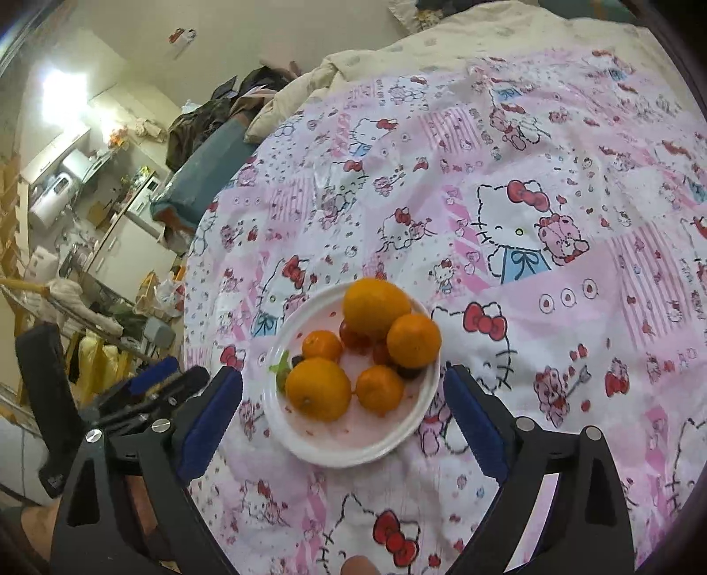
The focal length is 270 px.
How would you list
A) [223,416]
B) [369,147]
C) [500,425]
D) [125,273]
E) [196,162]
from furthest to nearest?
[125,273], [196,162], [369,147], [223,416], [500,425]

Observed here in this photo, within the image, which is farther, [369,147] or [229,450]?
[369,147]

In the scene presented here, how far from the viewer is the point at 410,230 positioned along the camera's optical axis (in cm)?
31.5

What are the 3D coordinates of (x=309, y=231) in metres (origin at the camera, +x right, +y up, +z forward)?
(-0.052, 0.102, 0.429)

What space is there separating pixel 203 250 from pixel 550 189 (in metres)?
0.570

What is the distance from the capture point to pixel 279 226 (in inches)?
18.48

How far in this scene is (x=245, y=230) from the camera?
0.494 m

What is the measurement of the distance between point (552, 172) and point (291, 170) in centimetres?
47.8

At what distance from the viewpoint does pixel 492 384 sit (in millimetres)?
190

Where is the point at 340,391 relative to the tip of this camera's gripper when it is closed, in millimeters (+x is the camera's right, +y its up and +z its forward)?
(-3, -51, 108)

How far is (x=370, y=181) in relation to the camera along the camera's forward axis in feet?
1.296

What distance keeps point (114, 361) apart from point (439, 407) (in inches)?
79.17

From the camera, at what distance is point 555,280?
0.187 metres

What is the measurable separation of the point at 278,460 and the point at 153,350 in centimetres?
195.8

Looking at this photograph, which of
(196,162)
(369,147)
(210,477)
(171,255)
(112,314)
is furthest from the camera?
(171,255)

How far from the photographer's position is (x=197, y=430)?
0.230 ft

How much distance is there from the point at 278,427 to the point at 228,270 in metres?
0.309

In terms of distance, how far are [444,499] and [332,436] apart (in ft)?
0.415

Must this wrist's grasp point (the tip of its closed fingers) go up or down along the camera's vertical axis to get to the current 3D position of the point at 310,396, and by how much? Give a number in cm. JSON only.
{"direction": "down", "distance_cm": 5.3}

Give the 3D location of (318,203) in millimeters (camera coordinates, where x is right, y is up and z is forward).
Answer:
(-42, 161, 460)

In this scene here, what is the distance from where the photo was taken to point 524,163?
0.251 m

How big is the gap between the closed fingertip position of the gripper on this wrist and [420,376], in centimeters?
12.4

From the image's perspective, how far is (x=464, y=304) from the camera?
235mm

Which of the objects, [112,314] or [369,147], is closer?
[369,147]

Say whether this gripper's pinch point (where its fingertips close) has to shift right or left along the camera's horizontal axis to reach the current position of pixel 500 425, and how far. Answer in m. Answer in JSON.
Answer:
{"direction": "right", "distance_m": 0.048}

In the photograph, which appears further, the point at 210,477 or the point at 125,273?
the point at 125,273

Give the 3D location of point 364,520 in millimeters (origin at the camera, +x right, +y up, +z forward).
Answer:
(20, -204, 183)
